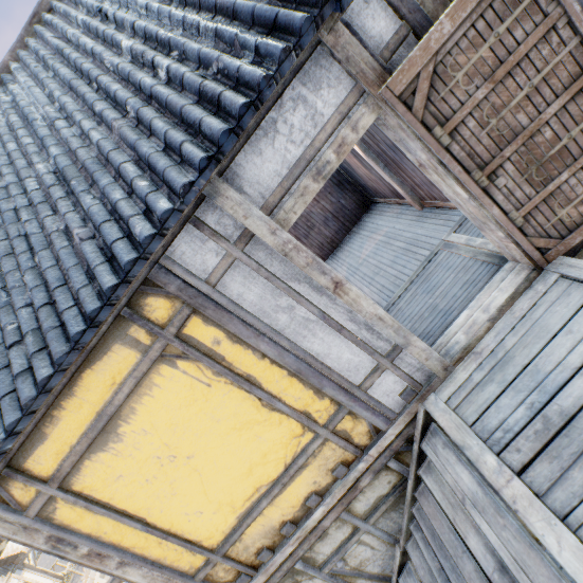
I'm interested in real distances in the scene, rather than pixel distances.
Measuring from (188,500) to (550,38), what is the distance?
4.83 metres

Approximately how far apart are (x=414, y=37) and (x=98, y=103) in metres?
2.55

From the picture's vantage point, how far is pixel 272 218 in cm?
272

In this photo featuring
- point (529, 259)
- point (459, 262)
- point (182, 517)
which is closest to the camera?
point (529, 259)

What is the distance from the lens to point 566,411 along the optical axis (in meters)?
2.33

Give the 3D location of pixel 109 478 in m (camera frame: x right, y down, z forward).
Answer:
(-1.67, 1.71, 3.16)

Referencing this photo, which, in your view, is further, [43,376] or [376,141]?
[376,141]

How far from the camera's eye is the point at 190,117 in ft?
6.81

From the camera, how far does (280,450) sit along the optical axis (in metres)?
3.36

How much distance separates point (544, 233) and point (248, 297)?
2650mm

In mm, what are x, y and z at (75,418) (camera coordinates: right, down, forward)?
(-1845, 1084, 2943)

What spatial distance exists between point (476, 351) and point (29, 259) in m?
3.92

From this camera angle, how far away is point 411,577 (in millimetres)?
3687

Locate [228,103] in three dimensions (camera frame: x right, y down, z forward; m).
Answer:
(-0.36, -1.08, 1.93)

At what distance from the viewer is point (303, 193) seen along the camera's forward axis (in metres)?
2.67

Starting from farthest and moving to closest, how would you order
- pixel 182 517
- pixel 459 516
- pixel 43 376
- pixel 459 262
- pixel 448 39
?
pixel 459 262 → pixel 182 517 → pixel 459 516 → pixel 448 39 → pixel 43 376

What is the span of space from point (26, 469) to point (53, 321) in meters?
1.69

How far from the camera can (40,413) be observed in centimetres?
283

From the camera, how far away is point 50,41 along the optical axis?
386 cm

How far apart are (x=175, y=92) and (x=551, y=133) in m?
2.82

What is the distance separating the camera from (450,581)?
2.92 meters

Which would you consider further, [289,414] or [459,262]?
[459,262]

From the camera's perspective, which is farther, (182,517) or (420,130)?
(182,517)
